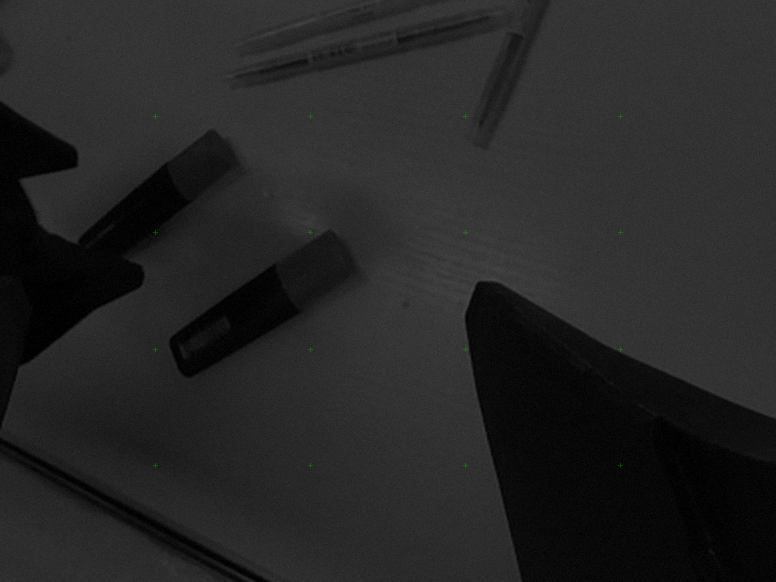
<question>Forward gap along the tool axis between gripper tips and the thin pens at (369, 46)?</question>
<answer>8.9 inches</answer>
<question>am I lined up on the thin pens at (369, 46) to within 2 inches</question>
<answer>No</answer>
